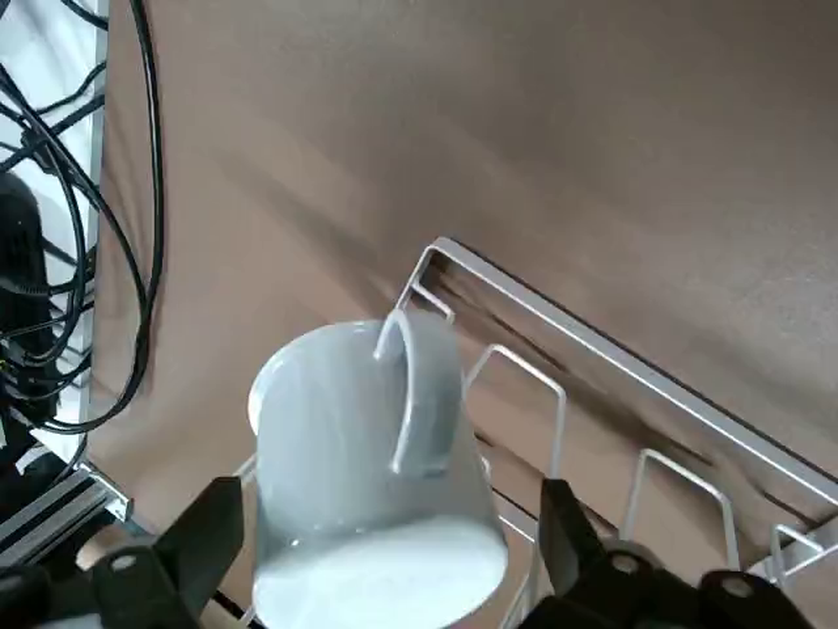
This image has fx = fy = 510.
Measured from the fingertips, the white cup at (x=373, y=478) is 4.4cm away.
